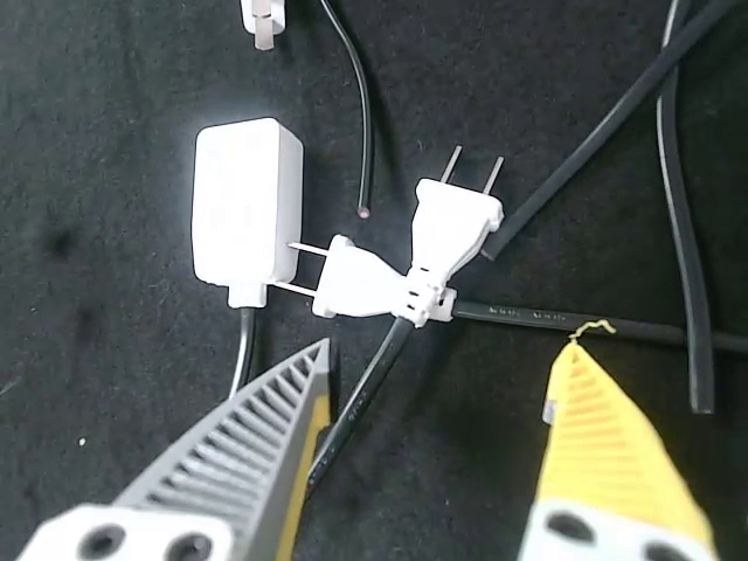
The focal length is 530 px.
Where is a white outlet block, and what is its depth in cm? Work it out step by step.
Location: (249, 205)
Opposite edges: (244, 307), (249, 121)
Size in pixels = sqrt((249 - 244)^2 + (307 - 121)^2) = 186 px
Real size ≈ 5.7 cm
Depth = focal length * real size / size in pixels = 530 * 5.7 / 186 = 16.2 cm
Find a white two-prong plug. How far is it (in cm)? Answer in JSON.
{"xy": [362, 278], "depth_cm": 14.4}
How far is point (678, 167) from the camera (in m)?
0.14
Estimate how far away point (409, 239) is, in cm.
16.1
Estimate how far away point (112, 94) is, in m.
0.21
